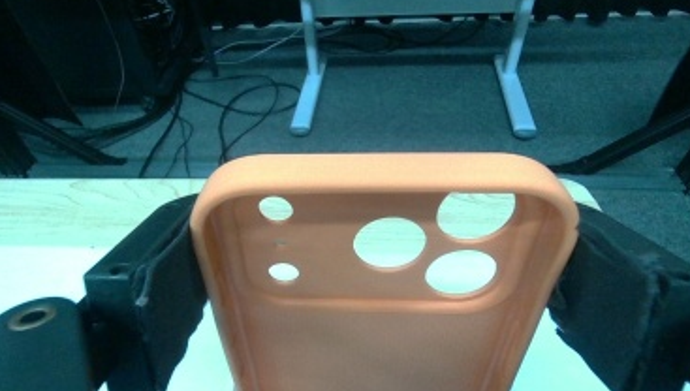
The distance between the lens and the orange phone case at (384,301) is 3.6 inches.
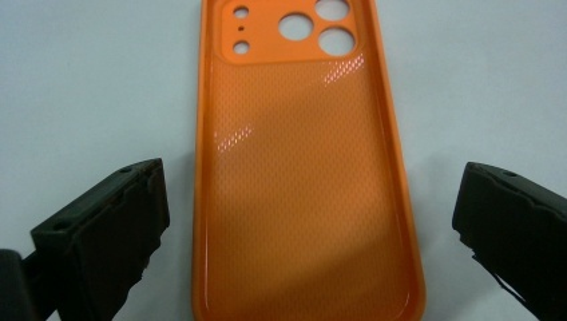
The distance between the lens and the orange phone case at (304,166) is 4.5 inches.
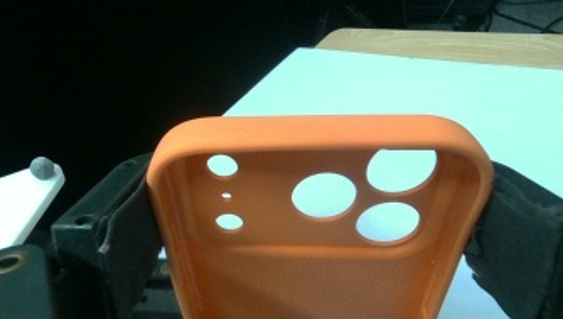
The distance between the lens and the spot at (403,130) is 2.9 inches.
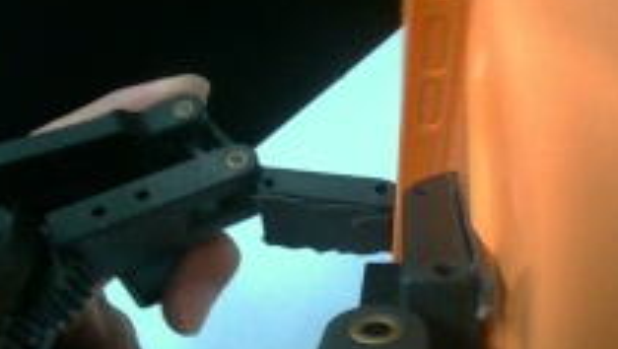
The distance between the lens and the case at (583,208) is 1.8 inches.
